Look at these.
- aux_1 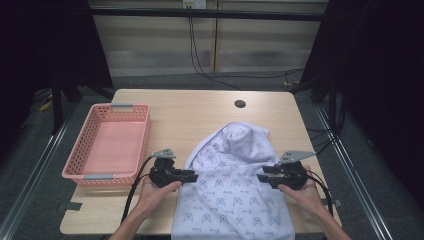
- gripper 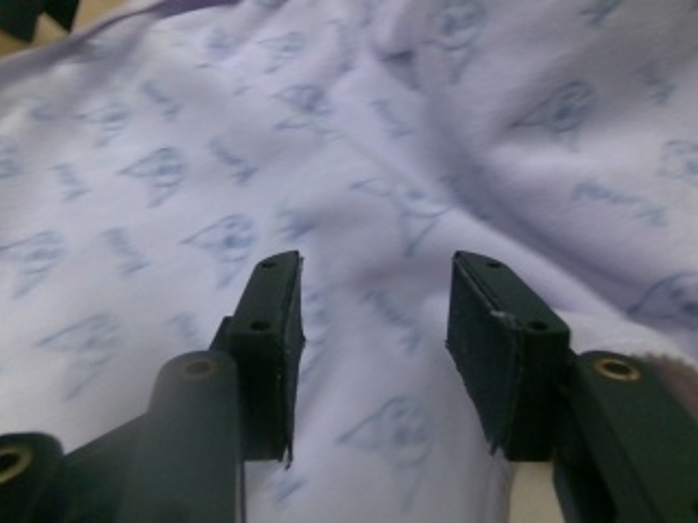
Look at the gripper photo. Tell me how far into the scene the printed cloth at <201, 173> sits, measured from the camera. 213 millimeters
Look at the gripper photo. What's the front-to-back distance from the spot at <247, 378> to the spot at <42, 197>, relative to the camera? 141 millimeters
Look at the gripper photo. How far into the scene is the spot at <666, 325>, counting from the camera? 152 millimeters
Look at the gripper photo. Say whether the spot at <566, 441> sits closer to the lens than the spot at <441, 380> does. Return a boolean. true
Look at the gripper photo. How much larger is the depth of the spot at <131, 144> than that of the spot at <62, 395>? 64 millimeters
